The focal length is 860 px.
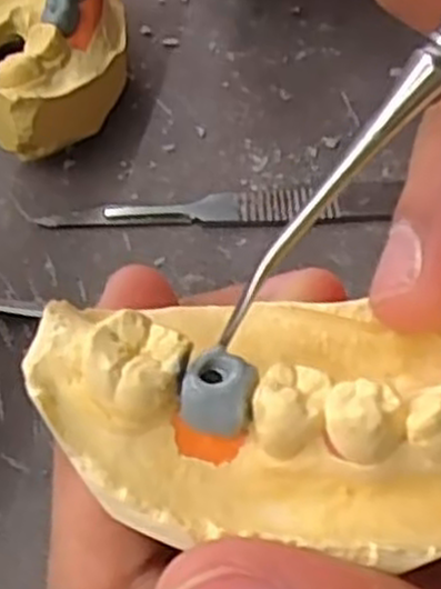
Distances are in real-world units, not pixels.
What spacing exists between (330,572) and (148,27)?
202 millimetres

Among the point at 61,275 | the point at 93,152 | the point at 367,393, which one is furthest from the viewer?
the point at 93,152

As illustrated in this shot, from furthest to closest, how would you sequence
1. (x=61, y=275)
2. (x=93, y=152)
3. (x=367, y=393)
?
(x=93, y=152)
(x=61, y=275)
(x=367, y=393)

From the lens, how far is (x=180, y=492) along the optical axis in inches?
3.65

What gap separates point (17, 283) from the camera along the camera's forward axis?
195 mm

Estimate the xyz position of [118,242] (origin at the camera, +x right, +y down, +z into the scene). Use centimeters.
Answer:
(-2.4, -1.2, 20.3)

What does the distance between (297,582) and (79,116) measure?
0.153 metres

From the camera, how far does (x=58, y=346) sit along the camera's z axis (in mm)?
92

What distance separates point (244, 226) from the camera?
0.670ft

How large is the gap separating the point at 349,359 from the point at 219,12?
183 millimetres

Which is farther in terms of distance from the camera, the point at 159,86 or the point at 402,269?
the point at 159,86

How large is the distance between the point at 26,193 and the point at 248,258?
0.194ft

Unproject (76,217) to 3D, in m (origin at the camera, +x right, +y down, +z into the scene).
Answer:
(-0.035, -0.019, 0.207)

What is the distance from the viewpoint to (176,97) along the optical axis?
0.234m

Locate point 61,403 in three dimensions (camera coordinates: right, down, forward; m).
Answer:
(-0.017, 0.012, 0.092)

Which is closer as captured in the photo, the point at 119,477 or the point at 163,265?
the point at 119,477

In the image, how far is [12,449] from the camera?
0.169 metres

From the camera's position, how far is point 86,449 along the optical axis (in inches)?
3.61

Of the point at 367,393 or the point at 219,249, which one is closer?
the point at 367,393

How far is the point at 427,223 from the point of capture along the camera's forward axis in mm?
91

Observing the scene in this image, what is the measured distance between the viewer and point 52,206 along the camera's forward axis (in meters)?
0.210

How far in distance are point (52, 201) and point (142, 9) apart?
0.081m
